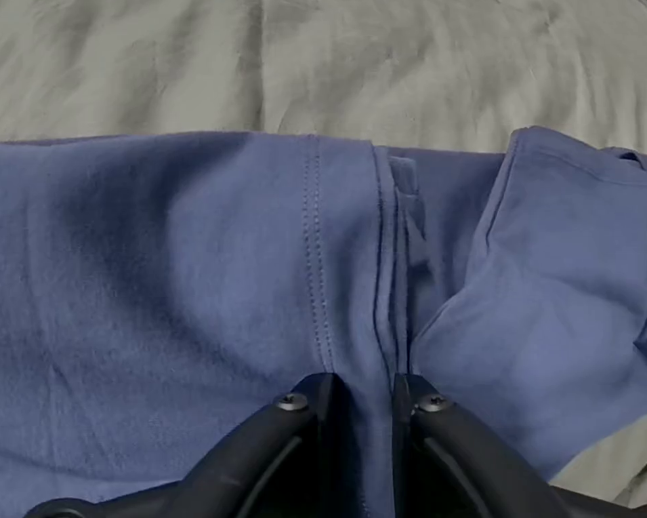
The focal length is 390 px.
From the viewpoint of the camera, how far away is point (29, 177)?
0.322 ft

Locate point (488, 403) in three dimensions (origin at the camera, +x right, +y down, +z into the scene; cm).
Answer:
(6.0, 5.6, 13.2)

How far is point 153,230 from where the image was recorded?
113 mm

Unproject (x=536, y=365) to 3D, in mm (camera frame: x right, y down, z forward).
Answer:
(80, 43, 129)

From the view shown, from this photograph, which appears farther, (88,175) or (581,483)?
(581,483)

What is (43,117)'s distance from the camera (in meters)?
0.114

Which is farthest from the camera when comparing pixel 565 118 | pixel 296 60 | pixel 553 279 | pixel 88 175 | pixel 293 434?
pixel 565 118

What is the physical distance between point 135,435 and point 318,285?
0.075 m

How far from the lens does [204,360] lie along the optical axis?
4.48 inches

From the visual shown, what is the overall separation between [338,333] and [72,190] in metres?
0.092

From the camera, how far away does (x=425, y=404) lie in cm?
9.0

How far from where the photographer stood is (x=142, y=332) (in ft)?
0.357

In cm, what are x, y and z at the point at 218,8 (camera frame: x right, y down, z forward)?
(-5.3, -11.5, 15.2)

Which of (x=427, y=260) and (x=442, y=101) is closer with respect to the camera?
(x=427, y=260)

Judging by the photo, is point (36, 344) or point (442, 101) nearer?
point (36, 344)

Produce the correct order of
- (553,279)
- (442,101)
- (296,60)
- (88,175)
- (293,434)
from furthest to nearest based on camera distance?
(442,101)
(296,60)
(553,279)
(88,175)
(293,434)

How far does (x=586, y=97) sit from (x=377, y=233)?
27.4cm

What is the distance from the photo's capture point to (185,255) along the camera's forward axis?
11.6cm

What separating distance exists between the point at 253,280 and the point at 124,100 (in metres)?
0.086

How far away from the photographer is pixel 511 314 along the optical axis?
0.132 metres

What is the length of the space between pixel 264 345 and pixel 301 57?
125 mm

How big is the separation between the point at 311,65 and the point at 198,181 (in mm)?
84

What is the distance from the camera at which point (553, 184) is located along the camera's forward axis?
0.140 meters
